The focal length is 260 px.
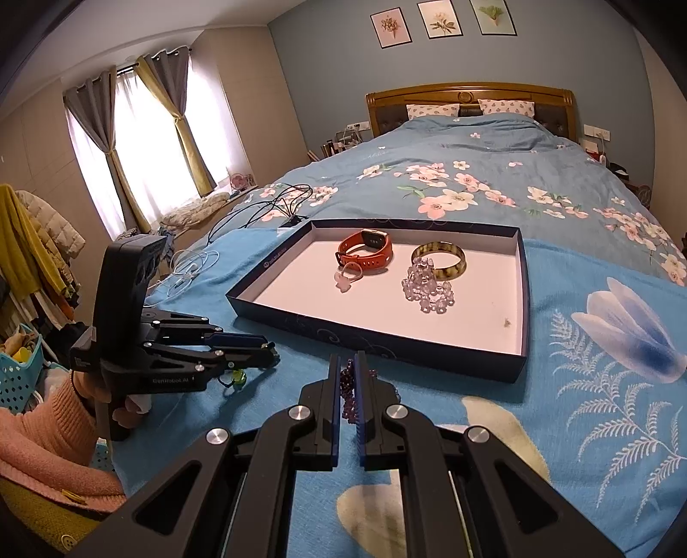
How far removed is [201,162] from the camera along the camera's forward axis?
80.23 inches

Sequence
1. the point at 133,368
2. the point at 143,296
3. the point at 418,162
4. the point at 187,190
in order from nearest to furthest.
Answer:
the point at 133,368, the point at 143,296, the point at 418,162, the point at 187,190

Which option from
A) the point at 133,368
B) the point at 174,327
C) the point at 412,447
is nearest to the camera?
the point at 412,447

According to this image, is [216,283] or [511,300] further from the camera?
[216,283]

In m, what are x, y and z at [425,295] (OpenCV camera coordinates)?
(0.078, -0.002, 0.248)

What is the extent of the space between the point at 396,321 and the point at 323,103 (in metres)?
2.852

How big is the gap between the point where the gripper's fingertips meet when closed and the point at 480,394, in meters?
0.102

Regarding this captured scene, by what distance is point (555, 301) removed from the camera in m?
0.193

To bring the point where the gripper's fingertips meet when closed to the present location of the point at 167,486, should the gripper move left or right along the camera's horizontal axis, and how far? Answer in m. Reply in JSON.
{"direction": "left", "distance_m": 0.046}

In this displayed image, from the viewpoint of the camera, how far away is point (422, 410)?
0.163 m

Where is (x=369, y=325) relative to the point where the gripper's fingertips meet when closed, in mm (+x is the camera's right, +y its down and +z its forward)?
(21, -11, 110)

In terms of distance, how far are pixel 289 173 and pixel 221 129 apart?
1.574 meters

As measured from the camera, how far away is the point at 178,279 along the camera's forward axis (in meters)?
0.436

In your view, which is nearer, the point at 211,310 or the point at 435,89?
the point at 211,310

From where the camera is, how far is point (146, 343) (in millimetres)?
161

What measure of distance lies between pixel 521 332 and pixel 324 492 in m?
0.183

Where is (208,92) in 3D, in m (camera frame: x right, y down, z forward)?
(-1.376, -2.065, 1.774)

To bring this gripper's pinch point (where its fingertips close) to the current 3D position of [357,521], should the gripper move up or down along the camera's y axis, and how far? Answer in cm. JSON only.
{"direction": "down", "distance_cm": 9.6}

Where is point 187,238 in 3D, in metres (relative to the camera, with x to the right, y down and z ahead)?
(-1.319, -0.490, 1.892)

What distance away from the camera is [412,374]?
18.8cm

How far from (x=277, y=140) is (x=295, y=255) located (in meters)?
2.629

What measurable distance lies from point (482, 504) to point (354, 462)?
4.77 inches

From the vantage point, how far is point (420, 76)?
5.133 ft

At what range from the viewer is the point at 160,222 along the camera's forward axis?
1862 millimetres

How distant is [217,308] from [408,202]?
44.3 centimetres

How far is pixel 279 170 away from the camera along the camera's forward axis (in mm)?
2510

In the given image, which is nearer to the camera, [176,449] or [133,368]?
[133,368]
